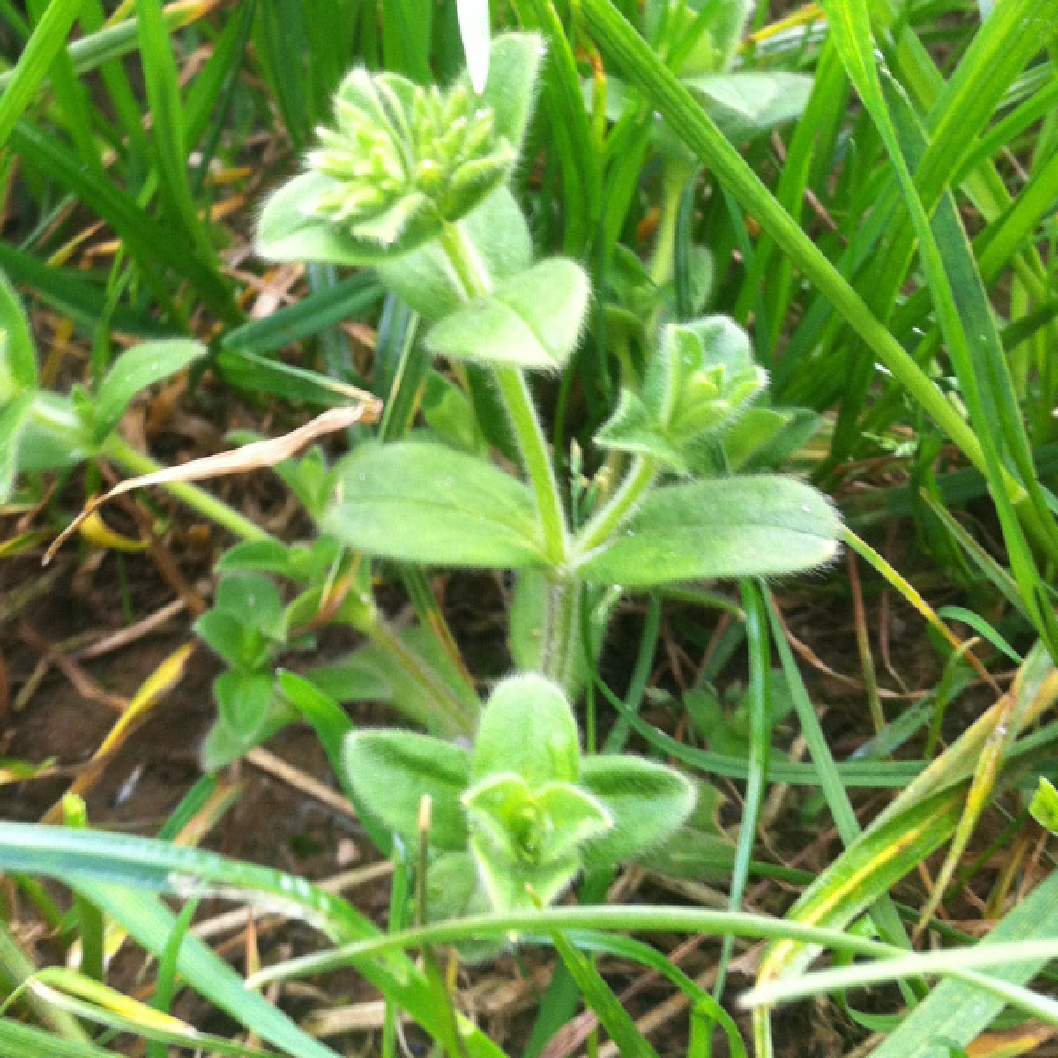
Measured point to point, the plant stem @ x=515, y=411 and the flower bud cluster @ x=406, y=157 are 24 millimeters apart.
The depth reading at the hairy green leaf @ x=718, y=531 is 137 millimeters.
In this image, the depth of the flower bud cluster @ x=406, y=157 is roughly 129 millimeters.
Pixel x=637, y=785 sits 128 millimeters from the camera.
